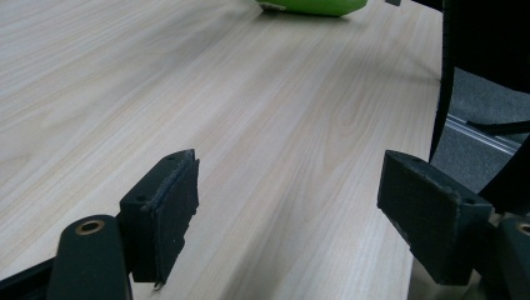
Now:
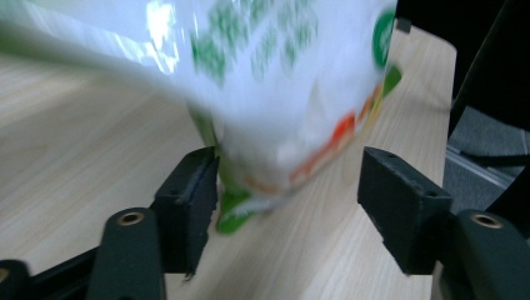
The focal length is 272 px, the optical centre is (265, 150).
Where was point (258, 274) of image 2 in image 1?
[238, 264]
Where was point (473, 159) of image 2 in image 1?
[480, 128]
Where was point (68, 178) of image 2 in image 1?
[52, 184]
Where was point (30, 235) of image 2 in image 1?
[19, 241]
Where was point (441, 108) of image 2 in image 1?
[431, 79]
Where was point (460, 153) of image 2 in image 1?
[467, 122]
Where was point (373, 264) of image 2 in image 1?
[353, 247]
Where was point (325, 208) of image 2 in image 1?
[306, 195]
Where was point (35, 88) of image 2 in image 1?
[15, 97]
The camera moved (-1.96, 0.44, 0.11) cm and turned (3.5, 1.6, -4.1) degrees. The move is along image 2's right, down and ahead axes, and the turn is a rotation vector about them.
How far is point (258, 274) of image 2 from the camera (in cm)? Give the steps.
Same point in image 1: (238, 264)
Lens distortion: small
Corrected for the turn = (238, 264) rotated by (-3.5, -1.6, 4.1) degrees = (220, 282)
Disparity in x = 220 - 258 = -38 px
Pixels from centre = 220 - 265 = -45 px
Depth = (focal length * move right - pixels from centre * move ahead) / disparity = (272 * (-1.96) - (-45) * 0.11) / (-38) = (-533.12 - (-4.95)) / (-38) = -528.17 / (-38) = 13.9 cm
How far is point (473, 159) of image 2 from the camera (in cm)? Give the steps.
Same point in image 1: (480, 128)
Lens distortion: small
Corrected for the turn = (480, 128) rotated by (-3.5, -1.6, 4.1) degrees = (468, 160)
Disparity in x = 468 - 473 = -5 px, too small to triangulate
Estimated depth ~ 120.0 cm
